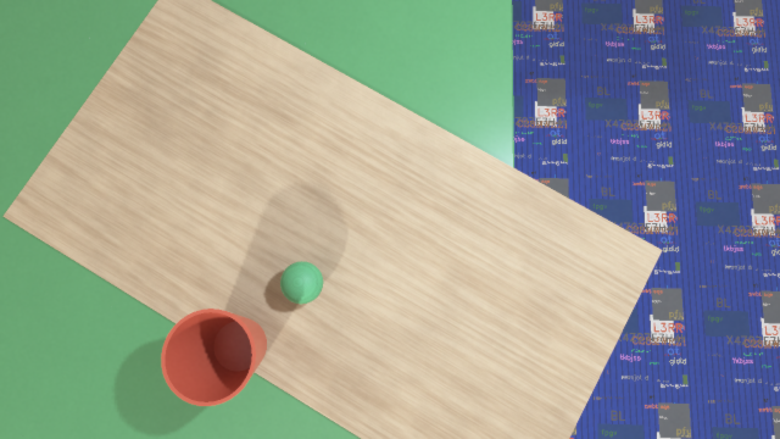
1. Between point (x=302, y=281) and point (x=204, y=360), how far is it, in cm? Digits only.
11.6
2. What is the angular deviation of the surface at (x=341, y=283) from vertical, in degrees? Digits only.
90
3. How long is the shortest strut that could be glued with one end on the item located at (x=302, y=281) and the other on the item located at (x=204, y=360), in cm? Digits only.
3.6
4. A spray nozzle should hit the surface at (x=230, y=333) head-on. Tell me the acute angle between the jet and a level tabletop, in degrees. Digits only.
90
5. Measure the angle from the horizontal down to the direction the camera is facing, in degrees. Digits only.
81
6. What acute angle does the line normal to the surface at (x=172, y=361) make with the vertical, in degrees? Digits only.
81
